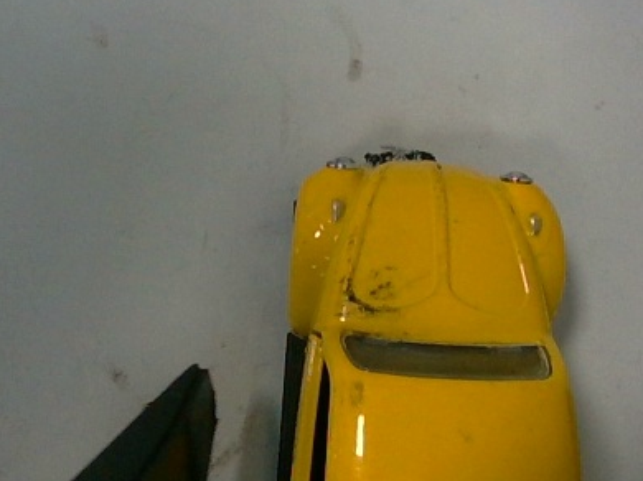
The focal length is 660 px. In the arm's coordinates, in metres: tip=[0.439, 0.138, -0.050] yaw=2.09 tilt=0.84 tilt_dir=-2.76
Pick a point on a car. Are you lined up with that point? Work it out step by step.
Car: pixel (427, 399)
Spot straight below the gripper: (404, 372)
Gap right in the image: about 0.002 m
Gap up in the image: about -0.005 m
Image right, in the arm's axes = (cos(yaw), sin(yaw)) = (cos(2.09), sin(2.09)) = (-0.496, 0.868)
Image up, in the arm's axes = (-sin(yaw), cos(yaw)) = (-0.868, -0.496)
Move = gap right * image right + gap up * image up = 0.002 * (-0.496, 0.868) + (-0.005) * (-0.868, -0.496) = (0.003, 0.004) m
Goal = tip + move = (0.439, 0.138) + (0.003, 0.004) = (0.442, 0.142) m
Length of the move = sqrt(0.003^2 + 0.004^2) = 0.005 m
Lined up (within 0.02 m)? 0.005 < 0.02, so yes
